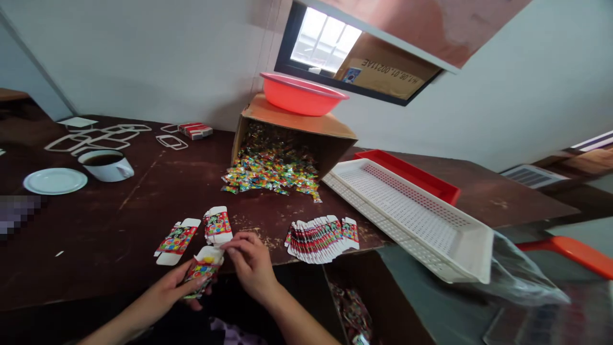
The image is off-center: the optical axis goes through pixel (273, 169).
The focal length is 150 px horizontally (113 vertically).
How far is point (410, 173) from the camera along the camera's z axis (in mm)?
1026

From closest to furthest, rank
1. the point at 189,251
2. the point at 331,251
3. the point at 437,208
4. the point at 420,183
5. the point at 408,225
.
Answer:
1. the point at 189,251
2. the point at 331,251
3. the point at 408,225
4. the point at 437,208
5. the point at 420,183

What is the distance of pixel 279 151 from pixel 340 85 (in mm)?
646

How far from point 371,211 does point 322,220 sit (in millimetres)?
215

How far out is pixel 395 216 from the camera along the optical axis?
0.632m

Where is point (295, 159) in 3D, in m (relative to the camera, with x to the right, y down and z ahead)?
(0.110, -0.069, 0.742)

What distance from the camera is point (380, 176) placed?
874 mm

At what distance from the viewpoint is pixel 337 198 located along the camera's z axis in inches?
25.81

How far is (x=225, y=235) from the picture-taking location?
40.4cm

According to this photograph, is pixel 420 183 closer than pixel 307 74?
No

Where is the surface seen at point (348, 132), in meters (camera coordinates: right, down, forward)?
(0.275, -0.183, 0.551)

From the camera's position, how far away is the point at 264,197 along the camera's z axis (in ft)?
1.843

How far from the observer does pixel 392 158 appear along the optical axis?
1.112m

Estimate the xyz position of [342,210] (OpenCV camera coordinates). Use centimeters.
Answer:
(27.7, 21.9, 60.0)

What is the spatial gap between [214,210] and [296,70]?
0.956 meters

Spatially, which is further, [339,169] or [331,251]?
[339,169]

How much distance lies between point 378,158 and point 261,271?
1.289 m

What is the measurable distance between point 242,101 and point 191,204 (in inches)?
26.91

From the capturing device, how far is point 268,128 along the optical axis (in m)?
0.846

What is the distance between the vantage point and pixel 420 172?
1006mm

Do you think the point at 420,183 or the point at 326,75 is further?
the point at 420,183

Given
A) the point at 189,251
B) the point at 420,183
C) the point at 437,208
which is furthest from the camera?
the point at 420,183

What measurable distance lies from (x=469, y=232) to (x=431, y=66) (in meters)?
1.126
